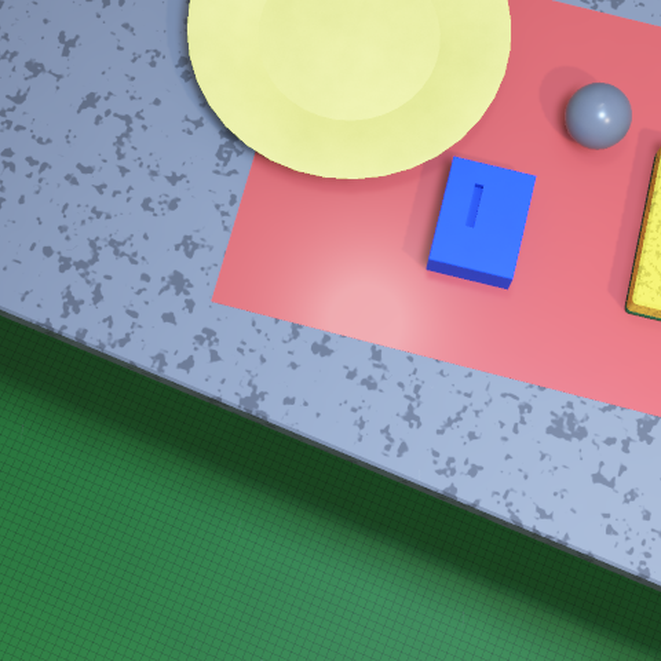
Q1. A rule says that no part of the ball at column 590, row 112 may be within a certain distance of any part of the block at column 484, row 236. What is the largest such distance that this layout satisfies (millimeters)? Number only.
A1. 38

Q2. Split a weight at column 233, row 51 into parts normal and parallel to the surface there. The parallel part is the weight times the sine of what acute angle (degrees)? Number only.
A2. 17

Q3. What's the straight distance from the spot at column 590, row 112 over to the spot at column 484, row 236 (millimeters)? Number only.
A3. 103

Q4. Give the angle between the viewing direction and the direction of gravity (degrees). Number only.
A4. 14

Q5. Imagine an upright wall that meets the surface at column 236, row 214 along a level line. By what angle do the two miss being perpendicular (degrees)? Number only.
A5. 4

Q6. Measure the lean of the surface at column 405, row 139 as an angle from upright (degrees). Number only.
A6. 75

